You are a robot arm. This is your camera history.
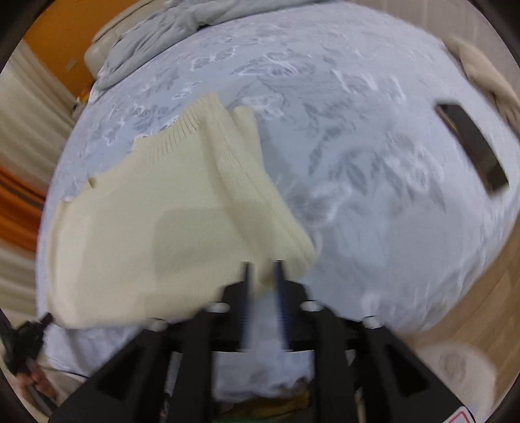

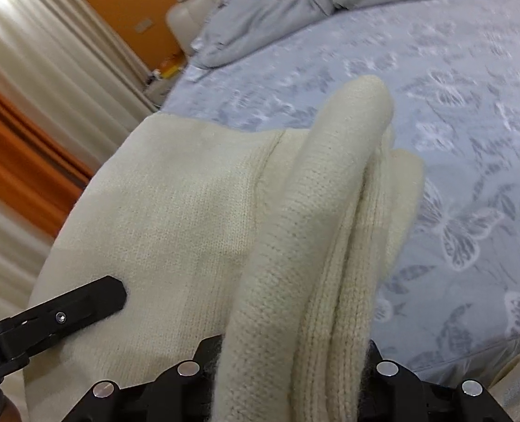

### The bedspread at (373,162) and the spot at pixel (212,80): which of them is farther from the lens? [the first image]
The spot at pixel (212,80)

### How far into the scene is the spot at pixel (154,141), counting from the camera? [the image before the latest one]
27.6 centimeters

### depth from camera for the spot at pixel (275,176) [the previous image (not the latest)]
19.9 centimeters

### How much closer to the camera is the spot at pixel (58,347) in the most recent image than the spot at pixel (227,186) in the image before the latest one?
8.9 centimeters

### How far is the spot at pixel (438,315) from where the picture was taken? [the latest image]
23.5 centimeters

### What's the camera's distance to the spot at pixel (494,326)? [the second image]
19.4 centimeters

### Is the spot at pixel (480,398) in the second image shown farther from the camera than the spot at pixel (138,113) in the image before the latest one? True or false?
False

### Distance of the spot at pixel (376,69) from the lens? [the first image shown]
22.7 centimeters

